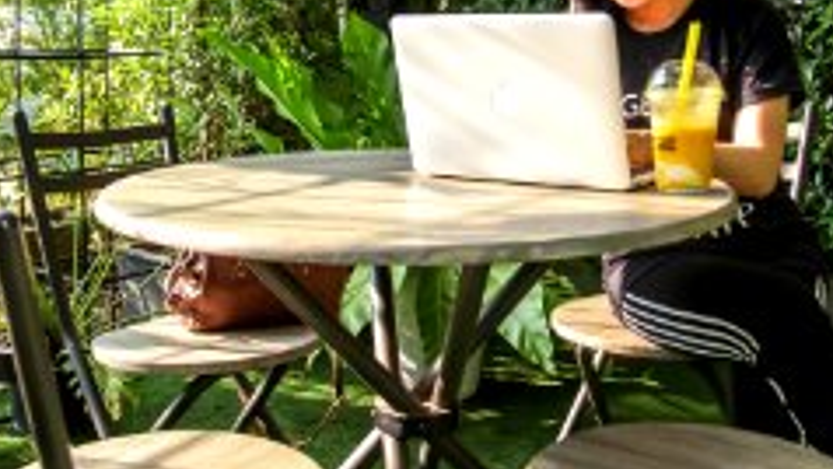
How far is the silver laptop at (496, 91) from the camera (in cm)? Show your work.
Edges: (400, 101), (621, 101)
Real size ≈ 33.3 cm
Apparent size = 621 − 400 = 221 px
Focal length ≈ 1080 px
Depth = focal length × real size ÷ apparent size = 1080 × 33.3 ÷ 221 = 162.7 cm
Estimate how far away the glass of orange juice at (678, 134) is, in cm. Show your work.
Edges: (680, 60), (680, 192)
Real size ≈ 20.2 cm
Apparent size = 192 − 60 = 132 px
Depth = focal length × real size ÷ apparent size = 1080 × 20.2 ÷ 132 = 165.3 cm
